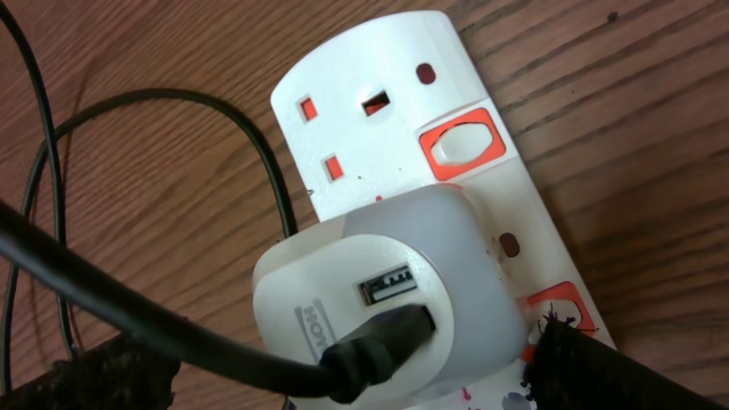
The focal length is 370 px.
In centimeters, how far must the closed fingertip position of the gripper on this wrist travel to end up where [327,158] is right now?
5.9

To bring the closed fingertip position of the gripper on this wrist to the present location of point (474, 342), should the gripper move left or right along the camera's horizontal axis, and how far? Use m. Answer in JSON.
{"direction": "right", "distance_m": 0.023}

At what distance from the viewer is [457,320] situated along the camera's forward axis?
0.075 m

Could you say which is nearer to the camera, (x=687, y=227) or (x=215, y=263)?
(x=687, y=227)

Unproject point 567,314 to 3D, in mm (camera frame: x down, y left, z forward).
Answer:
(31, -57, 101)

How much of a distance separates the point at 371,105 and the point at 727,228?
0.349 feet

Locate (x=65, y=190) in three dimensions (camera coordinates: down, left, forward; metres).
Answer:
(-0.008, 0.186, 0.230)

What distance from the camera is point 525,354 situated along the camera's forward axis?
10.2cm

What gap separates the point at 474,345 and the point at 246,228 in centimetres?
12.6

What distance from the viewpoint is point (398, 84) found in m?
0.112

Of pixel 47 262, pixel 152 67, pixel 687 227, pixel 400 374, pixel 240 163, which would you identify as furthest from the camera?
pixel 152 67

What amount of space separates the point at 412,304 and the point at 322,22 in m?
0.123

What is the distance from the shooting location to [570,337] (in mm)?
81

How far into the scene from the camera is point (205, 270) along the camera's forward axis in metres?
0.186

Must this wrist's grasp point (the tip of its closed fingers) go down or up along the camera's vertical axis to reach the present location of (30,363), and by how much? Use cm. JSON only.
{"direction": "down", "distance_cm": 7.8}

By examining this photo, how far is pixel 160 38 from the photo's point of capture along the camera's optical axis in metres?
0.190

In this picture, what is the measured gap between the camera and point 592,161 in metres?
0.114

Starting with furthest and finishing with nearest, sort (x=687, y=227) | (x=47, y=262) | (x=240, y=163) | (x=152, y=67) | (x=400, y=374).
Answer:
(x=152, y=67) > (x=240, y=163) > (x=687, y=227) > (x=400, y=374) > (x=47, y=262)

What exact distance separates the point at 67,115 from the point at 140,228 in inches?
3.63

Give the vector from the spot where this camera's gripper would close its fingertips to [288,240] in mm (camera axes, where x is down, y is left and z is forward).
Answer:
(-25, 20, 7)

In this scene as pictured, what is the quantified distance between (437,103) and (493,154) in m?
0.022

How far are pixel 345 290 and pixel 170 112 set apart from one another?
0.156 meters

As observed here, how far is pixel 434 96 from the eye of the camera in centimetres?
10.9

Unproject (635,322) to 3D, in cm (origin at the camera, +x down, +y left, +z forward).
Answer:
(3.6, -8.3, 11.1)

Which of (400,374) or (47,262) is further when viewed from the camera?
(400,374)

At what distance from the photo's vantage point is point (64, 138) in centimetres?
22.8

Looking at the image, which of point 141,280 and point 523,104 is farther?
point 141,280
